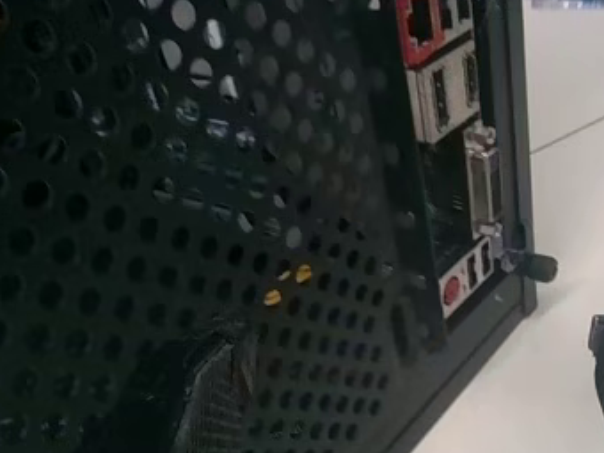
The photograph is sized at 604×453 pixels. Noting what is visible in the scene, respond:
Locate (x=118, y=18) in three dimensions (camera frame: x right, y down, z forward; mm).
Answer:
(-29, -32, 115)

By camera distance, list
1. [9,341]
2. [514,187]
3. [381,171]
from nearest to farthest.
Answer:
1. [9,341]
2. [381,171]
3. [514,187]

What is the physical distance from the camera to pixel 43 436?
11.8cm

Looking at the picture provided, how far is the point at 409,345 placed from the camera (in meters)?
0.199

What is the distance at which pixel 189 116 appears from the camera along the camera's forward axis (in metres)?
0.128

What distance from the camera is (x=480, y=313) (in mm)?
229

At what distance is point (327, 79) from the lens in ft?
0.498

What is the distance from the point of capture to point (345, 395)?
18.0 cm

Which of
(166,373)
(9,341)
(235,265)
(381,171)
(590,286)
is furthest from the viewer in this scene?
(590,286)

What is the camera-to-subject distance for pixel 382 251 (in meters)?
0.178

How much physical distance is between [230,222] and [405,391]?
0.091m

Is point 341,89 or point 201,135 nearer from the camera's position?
point 201,135

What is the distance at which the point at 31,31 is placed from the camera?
0.348 feet

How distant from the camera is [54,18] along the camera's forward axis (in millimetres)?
108

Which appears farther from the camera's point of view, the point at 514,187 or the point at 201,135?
the point at 514,187

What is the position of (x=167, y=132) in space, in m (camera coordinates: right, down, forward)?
(-0.023, -0.016, 0.126)

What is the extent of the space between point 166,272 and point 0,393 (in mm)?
34

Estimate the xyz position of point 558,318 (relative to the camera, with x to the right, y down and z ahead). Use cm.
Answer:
(9.5, 3.4, 25.1)

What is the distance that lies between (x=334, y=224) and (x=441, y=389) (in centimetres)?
8.6

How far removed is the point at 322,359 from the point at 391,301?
2.9 centimetres

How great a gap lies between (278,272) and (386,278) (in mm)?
40

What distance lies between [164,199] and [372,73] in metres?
0.060
